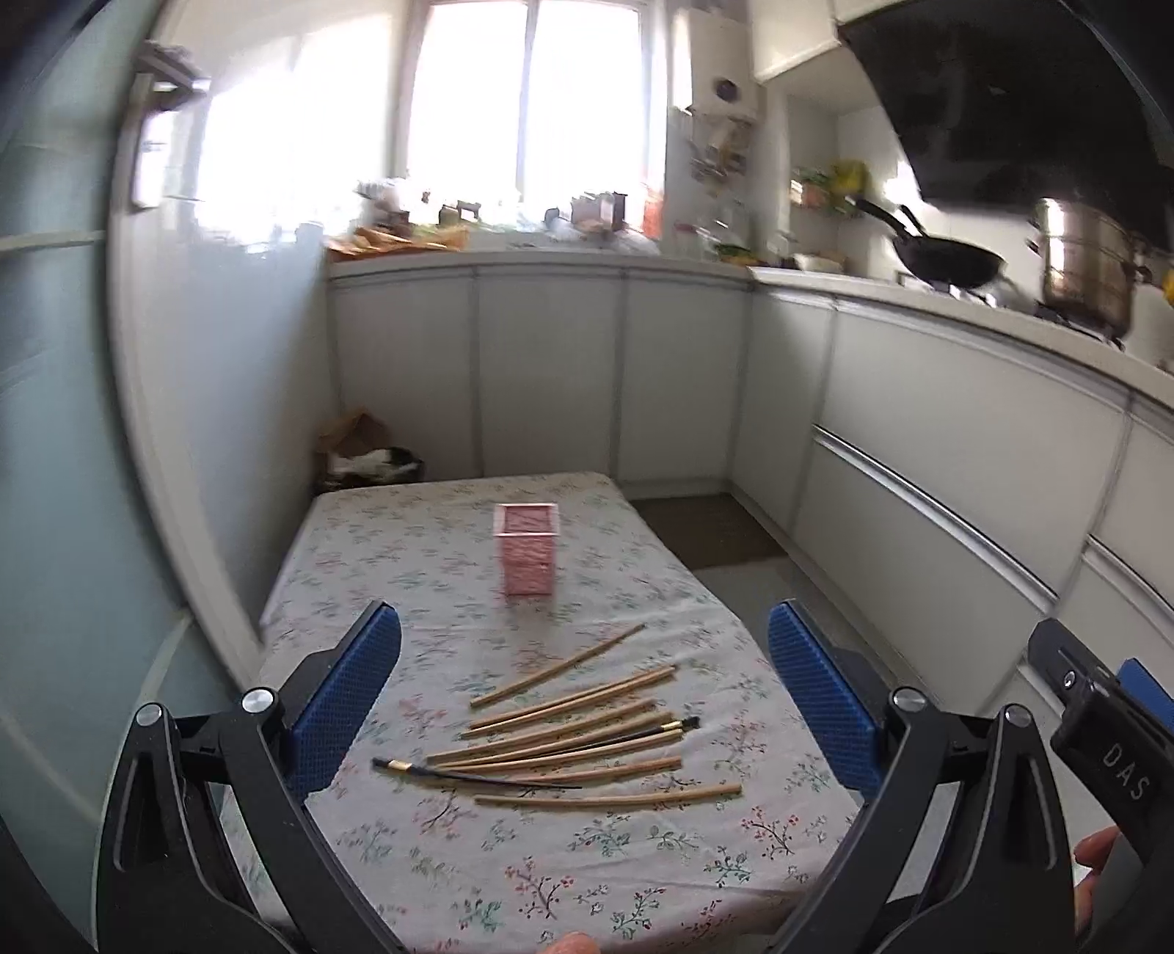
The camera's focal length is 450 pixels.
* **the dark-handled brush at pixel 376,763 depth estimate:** 0.331 m
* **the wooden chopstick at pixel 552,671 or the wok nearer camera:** the wooden chopstick
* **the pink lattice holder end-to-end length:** 0.121 m
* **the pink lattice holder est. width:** 0.069 m
